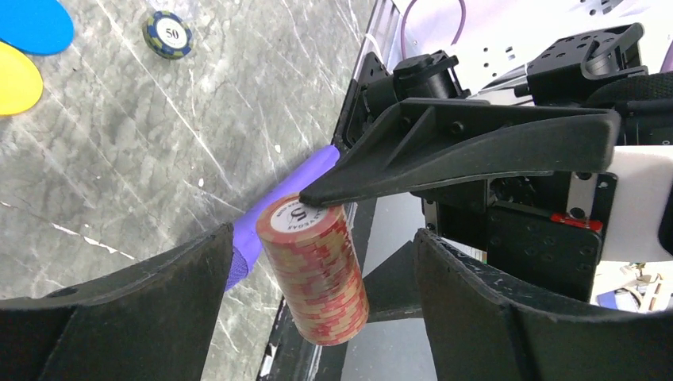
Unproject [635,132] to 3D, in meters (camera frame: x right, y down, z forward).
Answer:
(0.160, -0.032, 0.181)

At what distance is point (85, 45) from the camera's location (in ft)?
0.86

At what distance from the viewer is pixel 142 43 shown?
295 millimetres

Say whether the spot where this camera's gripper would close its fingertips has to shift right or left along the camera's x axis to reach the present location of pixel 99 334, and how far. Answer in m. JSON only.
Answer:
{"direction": "left", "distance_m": 0.039}

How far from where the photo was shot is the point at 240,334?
1.058ft

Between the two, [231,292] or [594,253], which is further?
[231,292]

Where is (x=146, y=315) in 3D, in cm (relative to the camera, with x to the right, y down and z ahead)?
(-4.5, 3.0, 8.2)

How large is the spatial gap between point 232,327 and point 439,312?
260 mm

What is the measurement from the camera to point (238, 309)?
32.5 centimetres

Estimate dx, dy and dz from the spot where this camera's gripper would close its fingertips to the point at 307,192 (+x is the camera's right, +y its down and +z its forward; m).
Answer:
(-0.006, -0.018, 0.003)

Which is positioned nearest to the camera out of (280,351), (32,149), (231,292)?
(32,149)

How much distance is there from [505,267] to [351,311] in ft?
0.30

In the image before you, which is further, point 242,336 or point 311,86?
point 311,86

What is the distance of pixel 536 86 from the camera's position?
9.85 inches

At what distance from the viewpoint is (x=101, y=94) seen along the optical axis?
0.868 ft

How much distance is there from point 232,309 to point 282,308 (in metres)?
0.06

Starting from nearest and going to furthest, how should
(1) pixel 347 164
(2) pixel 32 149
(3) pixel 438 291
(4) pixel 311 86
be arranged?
1. (3) pixel 438 291
2. (1) pixel 347 164
3. (2) pixel 32 149
4. (4) pixel 311 86

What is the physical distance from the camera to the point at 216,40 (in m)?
0.35

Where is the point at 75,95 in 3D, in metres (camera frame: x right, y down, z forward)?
(-0.193, -0.072, 0.251)

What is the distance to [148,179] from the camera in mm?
281

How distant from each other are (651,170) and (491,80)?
12.57 inches

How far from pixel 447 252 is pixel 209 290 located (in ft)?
0.27

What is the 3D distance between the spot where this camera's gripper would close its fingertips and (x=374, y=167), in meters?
0.04

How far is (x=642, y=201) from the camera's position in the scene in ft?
0.47

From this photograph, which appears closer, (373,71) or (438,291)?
(438,291)

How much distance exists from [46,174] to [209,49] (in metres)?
0.19

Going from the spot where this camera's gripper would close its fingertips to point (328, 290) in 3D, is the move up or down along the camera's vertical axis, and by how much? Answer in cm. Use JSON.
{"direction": "down", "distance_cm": 2.5}
